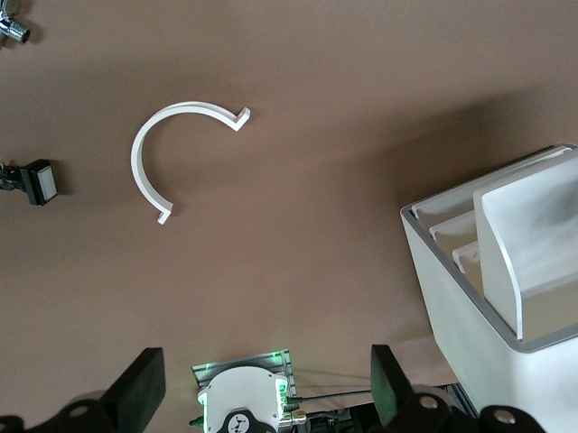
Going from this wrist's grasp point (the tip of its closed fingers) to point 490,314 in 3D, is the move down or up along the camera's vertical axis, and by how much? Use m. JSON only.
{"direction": "down", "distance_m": 0.037}

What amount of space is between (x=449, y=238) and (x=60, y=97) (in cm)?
51.4

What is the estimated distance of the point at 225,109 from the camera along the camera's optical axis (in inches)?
16.81

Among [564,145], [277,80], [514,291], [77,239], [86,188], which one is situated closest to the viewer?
[514,291]

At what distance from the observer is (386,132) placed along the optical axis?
0.480 meters

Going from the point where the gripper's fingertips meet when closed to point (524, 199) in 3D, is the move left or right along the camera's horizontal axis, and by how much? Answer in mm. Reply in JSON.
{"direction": "right", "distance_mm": 218}

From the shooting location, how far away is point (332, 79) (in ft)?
1.422

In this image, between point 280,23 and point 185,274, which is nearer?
point 280,23

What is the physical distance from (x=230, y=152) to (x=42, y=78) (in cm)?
22.1

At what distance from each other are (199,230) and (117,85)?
0.216 metres

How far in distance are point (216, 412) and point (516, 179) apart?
0.630 metres

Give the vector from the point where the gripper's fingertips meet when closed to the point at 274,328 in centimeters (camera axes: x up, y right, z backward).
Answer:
(-13.9, -2.3, -48.3)

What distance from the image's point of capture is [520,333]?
33.1cm

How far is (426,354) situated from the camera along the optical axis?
761mm

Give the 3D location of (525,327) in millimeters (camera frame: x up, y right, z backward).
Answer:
(-106, 230, -341)

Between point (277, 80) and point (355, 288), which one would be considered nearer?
point (277, 80)

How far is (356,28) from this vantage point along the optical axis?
407mm

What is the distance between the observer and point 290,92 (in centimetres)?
43.3

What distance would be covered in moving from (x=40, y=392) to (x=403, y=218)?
0.719 meters

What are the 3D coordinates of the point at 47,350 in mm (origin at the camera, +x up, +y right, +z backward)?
(-222, -416, -590)

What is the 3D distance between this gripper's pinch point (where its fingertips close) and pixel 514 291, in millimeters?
253

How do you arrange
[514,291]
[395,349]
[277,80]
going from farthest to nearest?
1. [395,349]
2. [277,80]
3. [514,291]

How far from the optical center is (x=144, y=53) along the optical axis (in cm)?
38.7

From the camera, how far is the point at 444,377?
820 millimetres

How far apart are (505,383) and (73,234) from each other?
57.7 cm

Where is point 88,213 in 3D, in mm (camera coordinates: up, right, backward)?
(10, -277, -475)

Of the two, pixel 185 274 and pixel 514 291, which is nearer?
pixel 514 291
